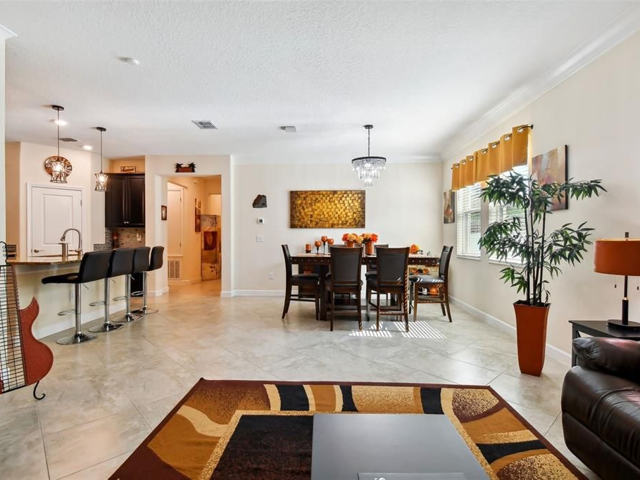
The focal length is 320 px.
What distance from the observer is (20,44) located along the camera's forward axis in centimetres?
257

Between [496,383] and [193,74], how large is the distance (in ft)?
12.3

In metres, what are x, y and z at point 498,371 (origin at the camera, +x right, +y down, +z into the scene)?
(1.50, 1.11, 2.71)

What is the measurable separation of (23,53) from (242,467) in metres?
3.57

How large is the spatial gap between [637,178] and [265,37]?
111 inches

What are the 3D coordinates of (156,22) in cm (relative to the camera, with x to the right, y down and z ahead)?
(-117, -155, 230)

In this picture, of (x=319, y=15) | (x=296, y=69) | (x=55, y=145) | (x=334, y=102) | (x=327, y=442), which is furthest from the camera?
(x=55, y=145)

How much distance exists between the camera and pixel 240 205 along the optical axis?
248 inches

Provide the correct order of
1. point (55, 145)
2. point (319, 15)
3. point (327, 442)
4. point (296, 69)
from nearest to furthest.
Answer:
1. point (327, 442)
2. point (319, 15)
3. point (296, 69)
4. point (55, 145)

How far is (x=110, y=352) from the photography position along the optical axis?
3156 mm

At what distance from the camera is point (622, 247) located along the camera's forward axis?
1.88m

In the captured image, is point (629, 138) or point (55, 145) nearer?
point (629, 138)

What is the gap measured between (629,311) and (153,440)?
10.5 feet

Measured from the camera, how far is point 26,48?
261cm

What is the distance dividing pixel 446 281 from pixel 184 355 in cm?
334

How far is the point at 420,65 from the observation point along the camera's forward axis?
9.35ft

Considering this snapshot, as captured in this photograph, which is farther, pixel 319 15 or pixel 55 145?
pixel 55 145

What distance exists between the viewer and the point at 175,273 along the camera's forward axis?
783cm

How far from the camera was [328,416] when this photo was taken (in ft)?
5.08

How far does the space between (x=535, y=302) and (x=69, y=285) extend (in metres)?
4.97

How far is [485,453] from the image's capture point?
1658 mm

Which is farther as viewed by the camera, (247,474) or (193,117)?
(193,117)

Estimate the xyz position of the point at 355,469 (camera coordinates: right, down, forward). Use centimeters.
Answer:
(13, 82, 116)
